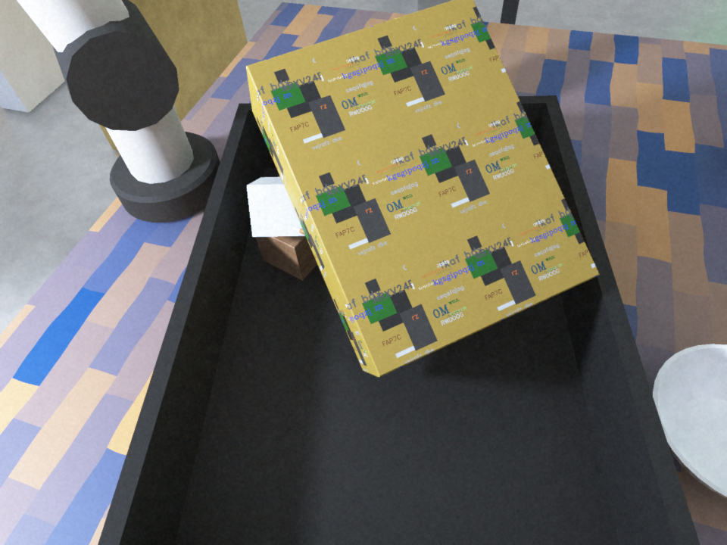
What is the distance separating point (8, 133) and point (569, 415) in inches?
77.21

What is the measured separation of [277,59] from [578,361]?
0.981 feet

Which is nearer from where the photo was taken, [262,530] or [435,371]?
[262,530]

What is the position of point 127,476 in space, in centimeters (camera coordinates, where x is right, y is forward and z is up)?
(-13.1, 28.2, -11.3)

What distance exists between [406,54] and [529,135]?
0.095 meters

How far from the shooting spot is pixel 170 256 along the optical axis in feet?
1.566

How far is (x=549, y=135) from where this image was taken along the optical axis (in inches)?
17.90

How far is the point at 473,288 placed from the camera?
0.309 metres

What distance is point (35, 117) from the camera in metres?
1.738

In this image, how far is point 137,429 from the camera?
0.298 metres

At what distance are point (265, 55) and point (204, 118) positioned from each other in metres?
0.146

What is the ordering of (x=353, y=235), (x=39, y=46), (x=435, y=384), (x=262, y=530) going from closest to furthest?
1. (x=353, y=235)
2. (x=262, y=530)
3. (x=435, y=384)
4. (x=39, y=46)

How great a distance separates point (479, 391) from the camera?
0.376 metres

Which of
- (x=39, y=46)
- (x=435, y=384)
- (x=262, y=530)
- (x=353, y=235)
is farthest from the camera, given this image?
(x=39, y=46)

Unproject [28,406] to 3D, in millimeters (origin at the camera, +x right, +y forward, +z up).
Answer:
(-259, 393, -104)

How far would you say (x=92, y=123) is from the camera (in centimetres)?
169.8

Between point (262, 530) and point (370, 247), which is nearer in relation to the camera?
point (370, 247)

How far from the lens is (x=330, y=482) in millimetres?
343

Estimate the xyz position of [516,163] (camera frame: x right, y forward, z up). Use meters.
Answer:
(0.098, 0.324, 0.069)

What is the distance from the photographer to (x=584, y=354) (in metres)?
0.369

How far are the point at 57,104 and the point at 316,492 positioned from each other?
1.919 metres

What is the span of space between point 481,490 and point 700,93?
1.727ft
